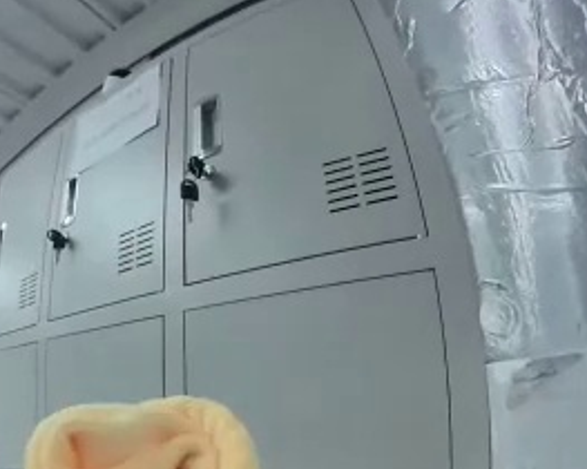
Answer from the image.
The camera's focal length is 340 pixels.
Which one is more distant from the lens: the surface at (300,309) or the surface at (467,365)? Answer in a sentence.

In this photo, of the surface at (300,309) and the surface at (467,365), the more distant one is the surface at (300,309).

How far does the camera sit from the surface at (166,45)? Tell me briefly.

The depth of the surface at (166,45) is 143.6 cm.

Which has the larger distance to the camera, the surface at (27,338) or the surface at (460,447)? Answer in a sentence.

Measured from the camera, the farther of the surface at (27,338) and the surface at (460,447) is the surface at (27,338).

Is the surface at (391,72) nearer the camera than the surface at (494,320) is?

No.

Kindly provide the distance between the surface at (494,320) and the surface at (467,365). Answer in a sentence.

The Euclidean distance from the surface at (494,320) to the surface at (467,365) measures 4.5 cm.

